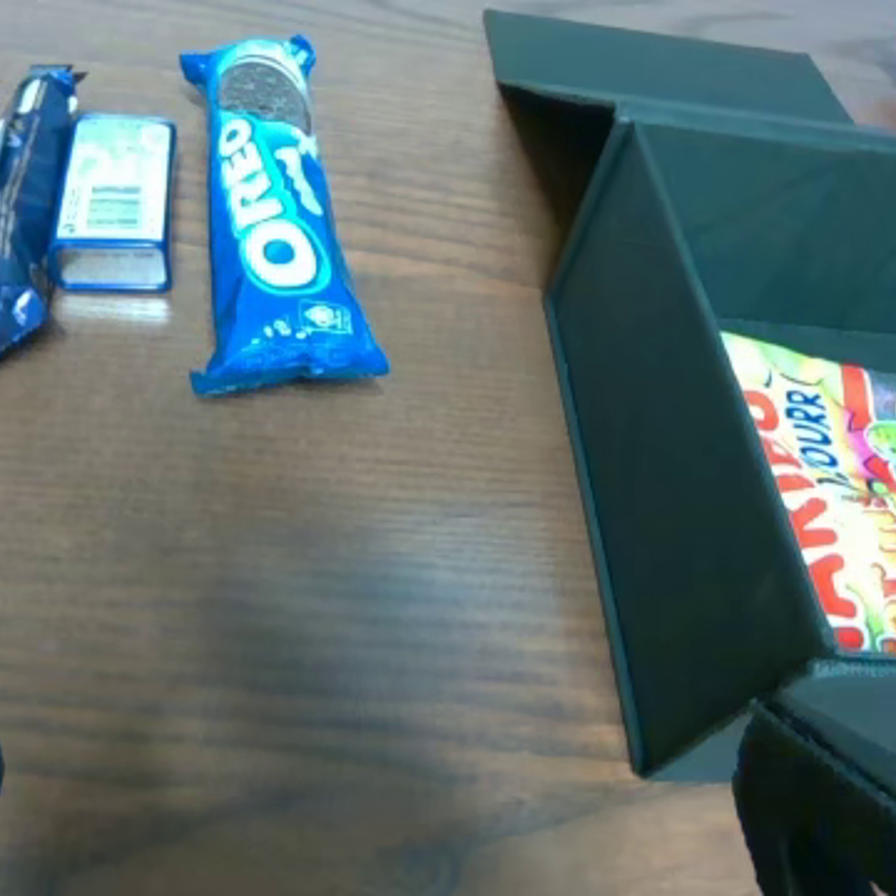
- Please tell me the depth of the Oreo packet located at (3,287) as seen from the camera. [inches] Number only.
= 9.6
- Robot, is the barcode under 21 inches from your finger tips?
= yes
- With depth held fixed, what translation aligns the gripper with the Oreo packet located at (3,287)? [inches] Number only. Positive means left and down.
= [+4.3, -0.3]
